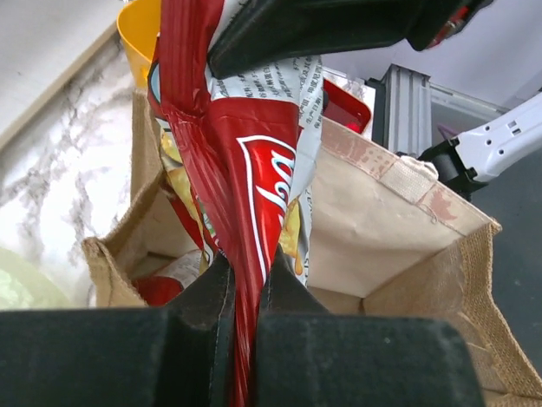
The spot at (258, 251) is it farther from camera than the spot at (77, 155)?
Answer: No
the depth at the spot at (97, 199)?
Answer: Around 460 mm
Depth estimate for the spot at (460, 163), please.
Answer: Around 434 mm
If you measured straight from the spot at (299, 134) to the spot at (88, 123) with a ruler, what would you get?
Answer: Around 464 mm
Tell me the distance from the viewpoint to the spot at (88, 123).
Answer: Around 504 mm
Quick sanity check: the spot at (344, 136) more than 710 mm out from the camera?
Answer: No
